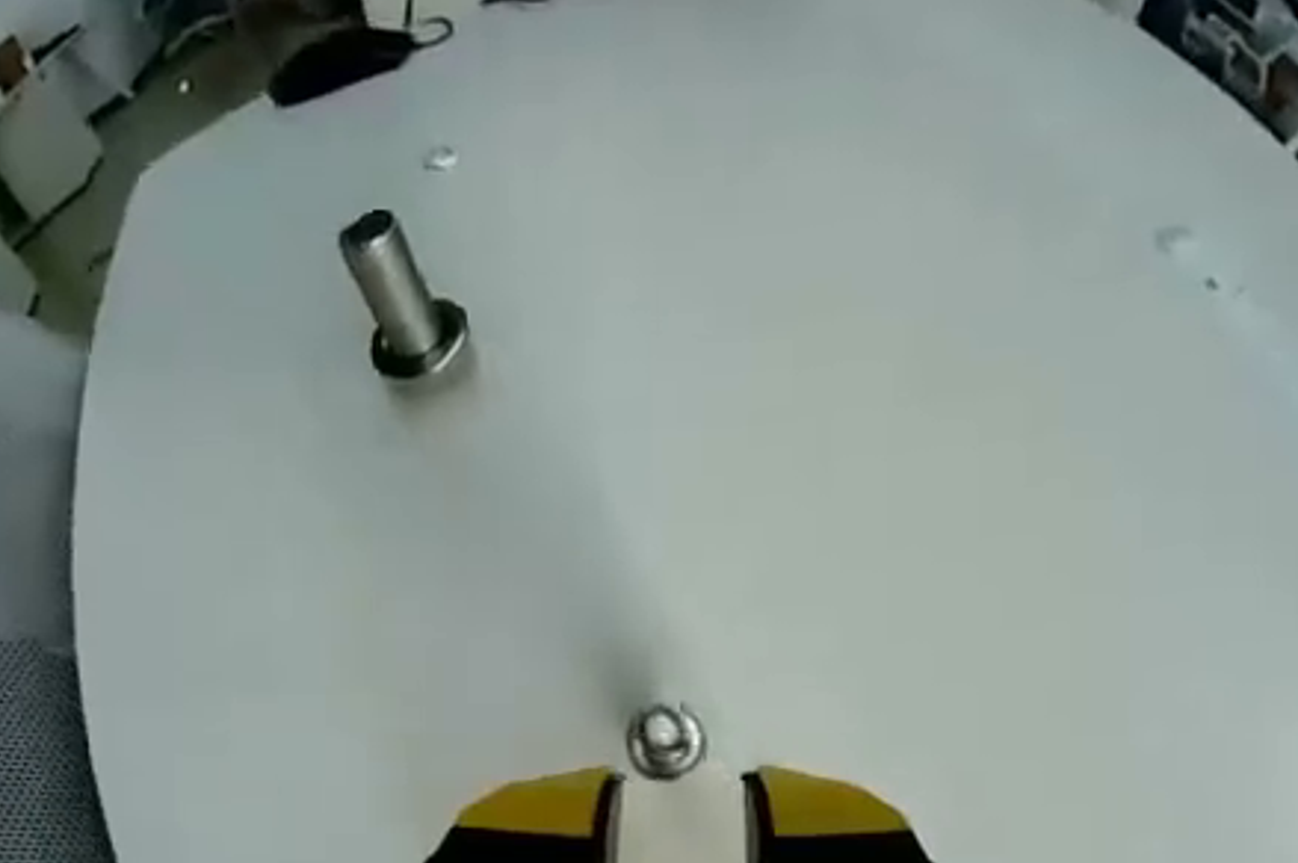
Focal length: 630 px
- If the robot pushed the washer near (x=663, y=737) sideways toward the threaded stud, would it push to the right or left, as seen by the camera?
- Left.
- If the threaded stud gets towed away from the middle of the image, which side goes last, left or right?
- Right.
